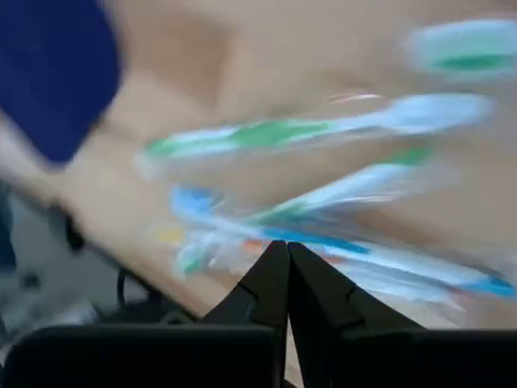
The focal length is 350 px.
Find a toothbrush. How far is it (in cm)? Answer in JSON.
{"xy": [424, 113], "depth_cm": 13.7}
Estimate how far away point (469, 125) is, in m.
0.13
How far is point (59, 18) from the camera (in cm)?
21.2
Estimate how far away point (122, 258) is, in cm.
32.0
